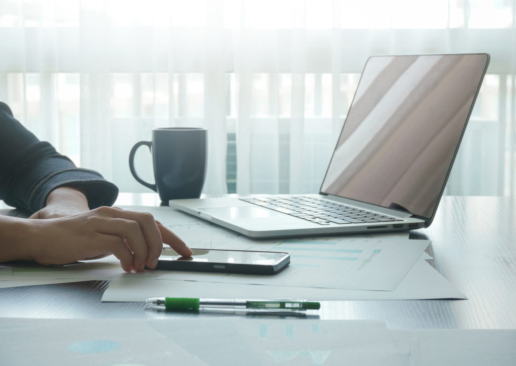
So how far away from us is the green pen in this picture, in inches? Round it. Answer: 26 inches
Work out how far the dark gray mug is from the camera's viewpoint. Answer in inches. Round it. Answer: 42 inches
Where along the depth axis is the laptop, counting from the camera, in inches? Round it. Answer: 41 inches
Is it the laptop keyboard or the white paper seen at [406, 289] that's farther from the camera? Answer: the laptop keyboard
